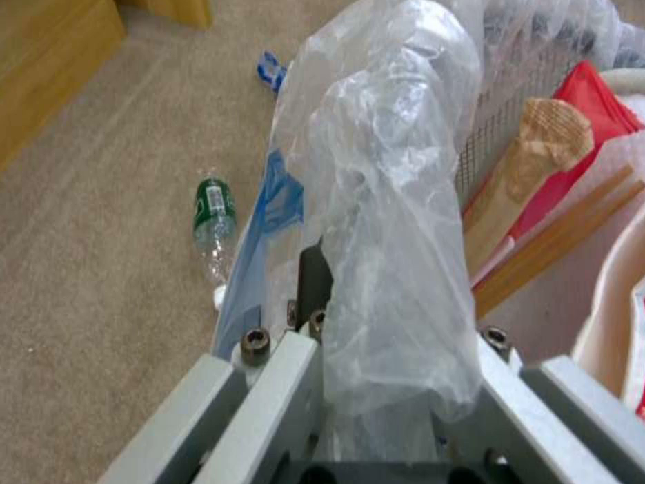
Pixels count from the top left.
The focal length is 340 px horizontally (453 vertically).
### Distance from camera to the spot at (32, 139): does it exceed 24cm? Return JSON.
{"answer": true}

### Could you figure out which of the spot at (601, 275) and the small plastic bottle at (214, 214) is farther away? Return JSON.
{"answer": "small plastic bottle at (214, 214)"}

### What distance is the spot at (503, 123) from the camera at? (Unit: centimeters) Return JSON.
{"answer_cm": 15.0}

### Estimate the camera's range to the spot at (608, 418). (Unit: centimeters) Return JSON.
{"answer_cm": 6.8}

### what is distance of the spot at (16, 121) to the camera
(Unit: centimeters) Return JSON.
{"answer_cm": 56.1}

